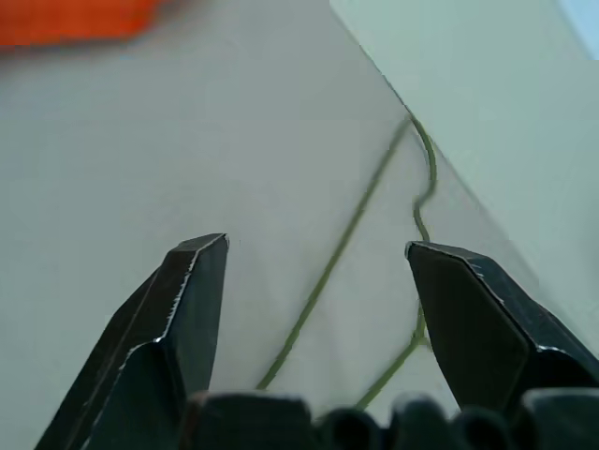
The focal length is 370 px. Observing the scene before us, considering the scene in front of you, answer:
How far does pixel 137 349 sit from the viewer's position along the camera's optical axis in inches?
2.26

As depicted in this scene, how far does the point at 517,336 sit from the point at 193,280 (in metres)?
0.06

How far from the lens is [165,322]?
0.06m

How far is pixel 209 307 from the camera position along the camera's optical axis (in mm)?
78

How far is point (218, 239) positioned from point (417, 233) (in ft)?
0.67

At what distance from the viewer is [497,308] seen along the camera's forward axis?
0.209ft

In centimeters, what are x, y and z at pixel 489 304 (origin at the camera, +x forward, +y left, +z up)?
(6.6, -3.5, -1.5)

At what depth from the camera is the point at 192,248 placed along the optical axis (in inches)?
3.09

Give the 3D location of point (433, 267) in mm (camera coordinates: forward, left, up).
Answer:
(85, -32, -10)

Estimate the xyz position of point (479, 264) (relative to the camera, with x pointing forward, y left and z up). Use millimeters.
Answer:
(73, -37, -8)

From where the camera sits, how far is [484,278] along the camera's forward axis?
0.07 meters

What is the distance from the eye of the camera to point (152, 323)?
61 mm

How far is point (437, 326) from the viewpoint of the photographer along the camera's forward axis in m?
0.08

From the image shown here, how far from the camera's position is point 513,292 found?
0.07 m
